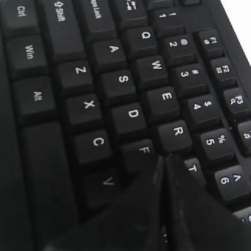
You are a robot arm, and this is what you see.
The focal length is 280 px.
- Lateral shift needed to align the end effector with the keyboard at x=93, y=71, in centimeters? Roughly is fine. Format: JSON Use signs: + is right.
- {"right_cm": -4}
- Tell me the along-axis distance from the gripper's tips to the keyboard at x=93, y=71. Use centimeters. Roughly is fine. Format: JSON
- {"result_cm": 4}
